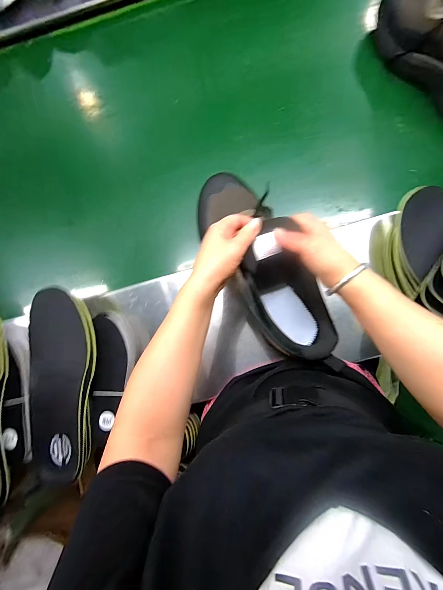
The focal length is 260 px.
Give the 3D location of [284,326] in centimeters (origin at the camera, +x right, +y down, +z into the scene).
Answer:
(10.6, 5.4, 42.9)

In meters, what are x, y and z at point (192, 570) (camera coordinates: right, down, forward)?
(-0.016, 0.152, 0.138)

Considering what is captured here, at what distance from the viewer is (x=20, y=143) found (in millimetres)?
546

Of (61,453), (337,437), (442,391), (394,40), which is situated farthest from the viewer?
(394,40)

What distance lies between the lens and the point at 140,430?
255 millimetres

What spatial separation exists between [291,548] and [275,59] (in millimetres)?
702

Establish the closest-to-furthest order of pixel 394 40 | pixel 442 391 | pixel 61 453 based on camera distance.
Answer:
pixel 442 391
pixel 61 453
pixel 394 40

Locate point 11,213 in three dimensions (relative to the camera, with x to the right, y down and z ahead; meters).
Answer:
(-0.453, -0.174, 0.567)

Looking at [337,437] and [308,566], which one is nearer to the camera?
[308,566]

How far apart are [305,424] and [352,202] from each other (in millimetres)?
432

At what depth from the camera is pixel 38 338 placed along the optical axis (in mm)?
414

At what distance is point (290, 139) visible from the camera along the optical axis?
0.515 metres

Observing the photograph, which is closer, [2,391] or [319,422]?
[319,422]

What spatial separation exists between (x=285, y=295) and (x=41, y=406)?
416 mm

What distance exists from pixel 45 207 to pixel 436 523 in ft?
2.496

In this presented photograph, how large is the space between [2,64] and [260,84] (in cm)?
53.7

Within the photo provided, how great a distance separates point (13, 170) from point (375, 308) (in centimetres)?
71.5

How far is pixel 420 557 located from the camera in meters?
0.129

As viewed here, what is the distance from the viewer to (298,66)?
0.501 meters

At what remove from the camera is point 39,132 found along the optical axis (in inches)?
21.78

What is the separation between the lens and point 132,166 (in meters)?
0.602

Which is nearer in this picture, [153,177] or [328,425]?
[328,425]

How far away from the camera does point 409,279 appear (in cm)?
40.4
